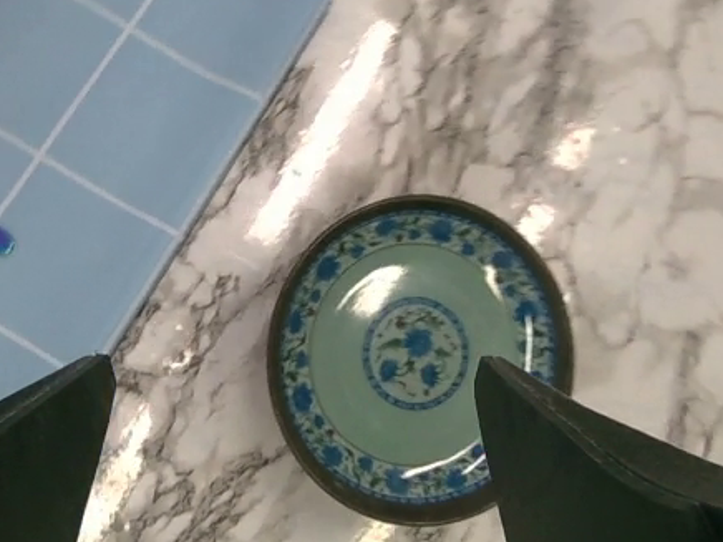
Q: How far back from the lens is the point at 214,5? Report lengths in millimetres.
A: Looks like 345 mm.
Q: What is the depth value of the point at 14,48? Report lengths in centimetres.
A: It's 32.0 cm away.
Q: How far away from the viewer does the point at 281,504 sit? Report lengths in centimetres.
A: About 31.7 cm from the camera.
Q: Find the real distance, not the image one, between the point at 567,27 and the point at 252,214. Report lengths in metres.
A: My estimate is 0.217 m.
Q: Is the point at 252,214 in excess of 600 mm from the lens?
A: No.
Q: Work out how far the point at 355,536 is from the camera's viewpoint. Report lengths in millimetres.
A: 322 mm from the camera.
